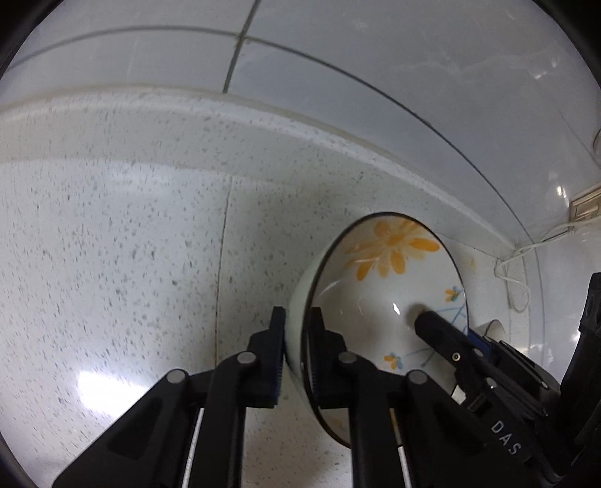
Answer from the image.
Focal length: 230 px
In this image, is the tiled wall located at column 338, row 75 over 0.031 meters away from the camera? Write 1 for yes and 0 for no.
1
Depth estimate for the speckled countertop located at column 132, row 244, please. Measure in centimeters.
9.8 centimeters.
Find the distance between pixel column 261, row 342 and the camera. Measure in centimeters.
8.6 centimeters.
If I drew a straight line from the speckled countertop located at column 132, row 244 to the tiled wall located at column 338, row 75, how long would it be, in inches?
4.9 inches.
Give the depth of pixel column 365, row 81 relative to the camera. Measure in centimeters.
7.4 centimeters.
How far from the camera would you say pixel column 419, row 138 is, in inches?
4.0 inches.
